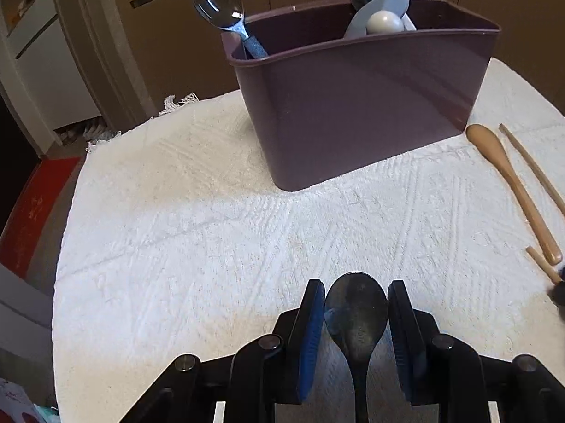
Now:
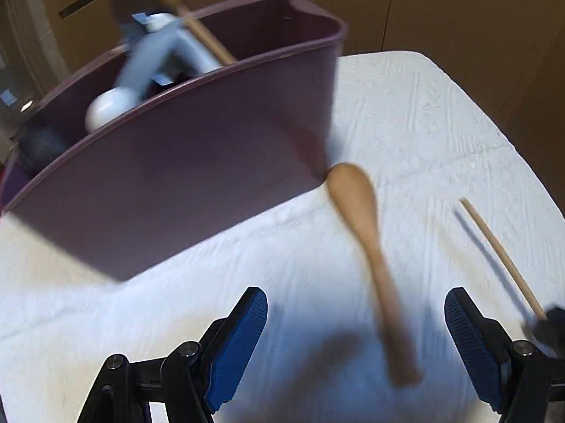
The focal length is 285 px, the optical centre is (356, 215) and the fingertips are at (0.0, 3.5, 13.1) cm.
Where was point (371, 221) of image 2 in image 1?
[504, 156]
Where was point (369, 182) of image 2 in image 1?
[496, 135]
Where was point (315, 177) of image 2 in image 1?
[458, 128]
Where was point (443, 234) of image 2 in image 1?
[543, 173]
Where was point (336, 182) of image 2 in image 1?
[476, 133]
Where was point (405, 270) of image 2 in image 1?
[531, 190]
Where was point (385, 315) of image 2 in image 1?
[528, 215]
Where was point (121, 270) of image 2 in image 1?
[302, 178]
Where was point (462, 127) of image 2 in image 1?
[540, 109]
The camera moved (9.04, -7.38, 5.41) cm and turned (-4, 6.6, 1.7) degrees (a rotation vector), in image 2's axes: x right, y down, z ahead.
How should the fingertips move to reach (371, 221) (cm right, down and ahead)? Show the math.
Match in image 1: (504, 156)
Lens distortion: too large to triangulate
Depth ~ 17.2 cm
Right of the camera = (x - centre x) * depth / focal length = (371 - 356) * 17.2 / 285 = 0.9 cm
Down from the camera = (y - centre y) * depth / focal length = (221 - 215) * 17.2 / 285 = 0.4 cm
Offset = (right, down, depth) - fingertips = (0.9, 0.4, 17.2) - (0.0, 3.5, 13.1) = (0.9, -3.1, 4.1) cm
Between the fingers? no
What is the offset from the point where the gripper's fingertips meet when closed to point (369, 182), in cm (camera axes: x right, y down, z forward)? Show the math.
Match in image 1: (496, 135)
Lens distortion: too large to triangulate
Depth ~ 18.8 cm
Right of the camera = (x - centre x) * depth / focal length = (369 - 356) * 18.8 / 285 = 0.9 cm
Down from the camera = (y - centre y) * depth / focal length = (182 - 215) * 18.8 / 285 = -2.2 cm
Offset = (right, down, depth) - fingertips = (0.9, -2.2, 18.8) - (0.0, 3.5, 13.1) = (0.9, -5.7, 5.7) cm
Between the fingers? no
